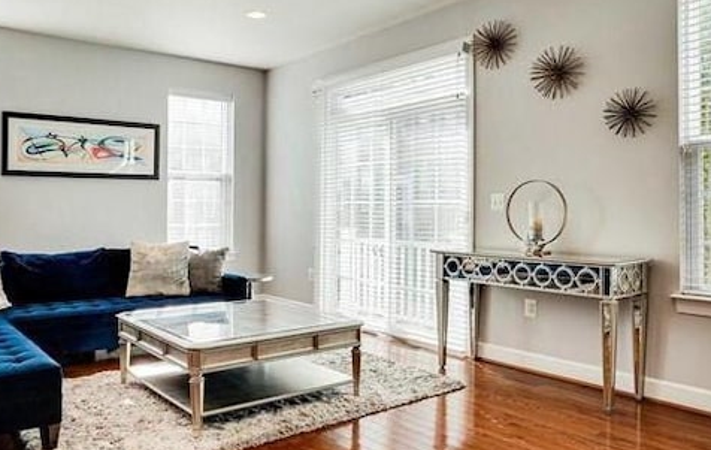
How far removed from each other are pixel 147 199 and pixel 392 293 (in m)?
2.53

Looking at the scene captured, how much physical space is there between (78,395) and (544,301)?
2864mm

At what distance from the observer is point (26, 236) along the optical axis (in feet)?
16.9

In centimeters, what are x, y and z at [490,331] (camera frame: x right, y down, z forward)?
(94, 74, 437)

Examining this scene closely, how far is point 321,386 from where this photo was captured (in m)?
3.34

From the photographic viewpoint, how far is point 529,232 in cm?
384

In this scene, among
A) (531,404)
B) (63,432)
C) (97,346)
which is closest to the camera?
(63,432)

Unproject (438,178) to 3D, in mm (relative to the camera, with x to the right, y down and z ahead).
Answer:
(636, -359, 4734)

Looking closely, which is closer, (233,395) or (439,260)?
(233,395)

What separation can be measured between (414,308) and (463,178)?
1151mm

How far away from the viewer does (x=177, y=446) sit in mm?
2707

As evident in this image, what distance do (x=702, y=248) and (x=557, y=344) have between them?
1066 mm

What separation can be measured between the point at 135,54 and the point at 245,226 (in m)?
2.06

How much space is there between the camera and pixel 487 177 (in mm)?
4369

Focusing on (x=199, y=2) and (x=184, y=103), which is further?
(x=184, y=103)

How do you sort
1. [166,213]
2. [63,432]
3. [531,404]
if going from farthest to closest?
[166,213] > [531,404] > [63,432]

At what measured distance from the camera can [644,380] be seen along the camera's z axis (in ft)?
11.6

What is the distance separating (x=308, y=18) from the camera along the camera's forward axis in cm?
487

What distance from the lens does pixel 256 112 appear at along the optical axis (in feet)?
21.7

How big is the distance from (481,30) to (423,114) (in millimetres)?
786

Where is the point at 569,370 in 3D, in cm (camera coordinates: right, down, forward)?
(133, 90, 390)

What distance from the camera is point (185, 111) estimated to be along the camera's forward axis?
6128mm

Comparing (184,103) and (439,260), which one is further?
(184,103)
